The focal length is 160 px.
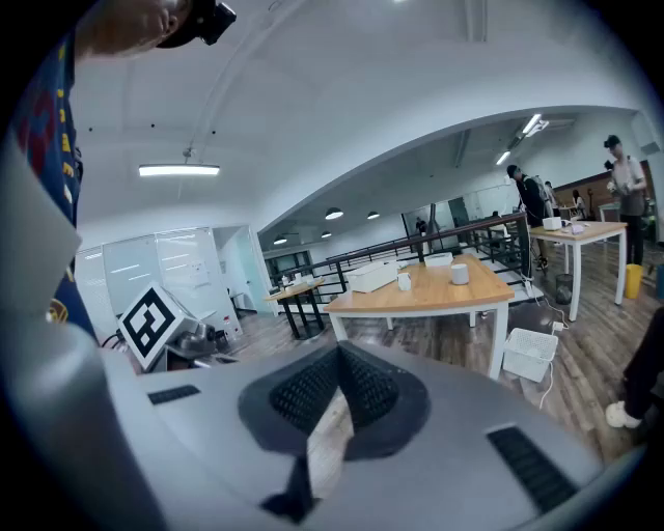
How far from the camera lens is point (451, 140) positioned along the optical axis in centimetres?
318.3

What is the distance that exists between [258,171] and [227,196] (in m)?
0.93

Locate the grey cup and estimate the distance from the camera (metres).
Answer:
(458, 273), 0.674 metres

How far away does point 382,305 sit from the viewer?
0.78 meters

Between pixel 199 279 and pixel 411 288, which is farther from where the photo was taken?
pixel 199 279

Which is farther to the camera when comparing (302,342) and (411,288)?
(302,342)

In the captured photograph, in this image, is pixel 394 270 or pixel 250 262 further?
pixel 250 262

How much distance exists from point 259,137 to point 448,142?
490.2 centimetres

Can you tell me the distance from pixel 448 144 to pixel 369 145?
3796 millimetres

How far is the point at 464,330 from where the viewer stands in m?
1.26

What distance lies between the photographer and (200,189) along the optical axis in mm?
2476

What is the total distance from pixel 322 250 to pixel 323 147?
5842 millimetres

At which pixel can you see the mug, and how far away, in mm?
(404, 279), 866 mm

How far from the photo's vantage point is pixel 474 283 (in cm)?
62.1

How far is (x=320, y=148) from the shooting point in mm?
2213

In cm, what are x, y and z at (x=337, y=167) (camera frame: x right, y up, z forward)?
(0.1, 143.5, 213.2)

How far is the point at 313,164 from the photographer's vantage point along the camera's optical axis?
2.36 m

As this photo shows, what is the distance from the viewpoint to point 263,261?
3.62 m

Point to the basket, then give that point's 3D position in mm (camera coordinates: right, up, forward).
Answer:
(374, 275), at (250, -85, 1053)

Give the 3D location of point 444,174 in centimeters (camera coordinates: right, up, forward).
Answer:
(421.5, 348.9, 497.8)
